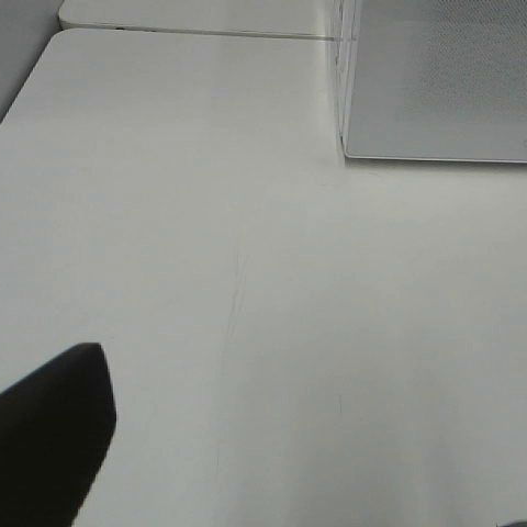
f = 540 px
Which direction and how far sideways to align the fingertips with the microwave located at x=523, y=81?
16.7 cm to the right.
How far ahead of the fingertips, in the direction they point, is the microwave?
37.4 cm more.
